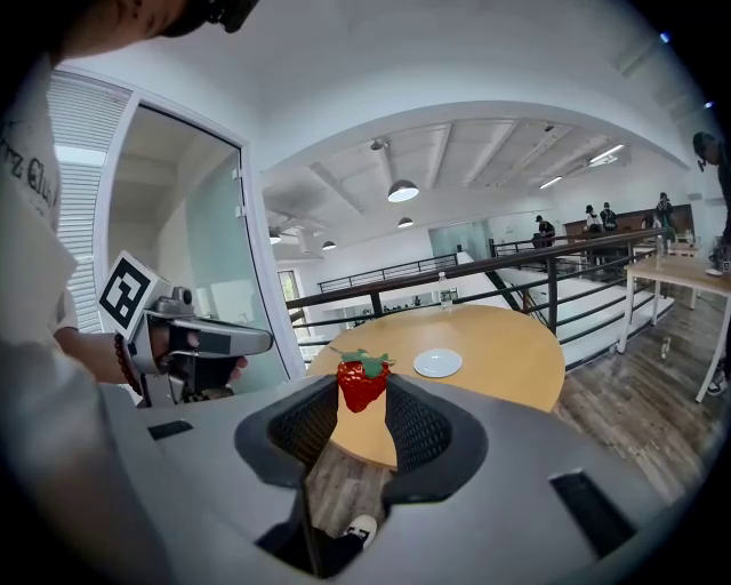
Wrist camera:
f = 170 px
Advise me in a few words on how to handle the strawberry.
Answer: Grip it gently, without squeezing.
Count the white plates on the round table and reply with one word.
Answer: One
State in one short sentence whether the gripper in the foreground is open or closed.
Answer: The gripper is partly open, with a gap between its jaws.
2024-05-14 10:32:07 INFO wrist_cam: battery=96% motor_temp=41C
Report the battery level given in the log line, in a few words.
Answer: The battery is at 96%.
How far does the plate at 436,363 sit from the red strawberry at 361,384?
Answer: About 49.9cm, straight-line.
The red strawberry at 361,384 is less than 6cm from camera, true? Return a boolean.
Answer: False
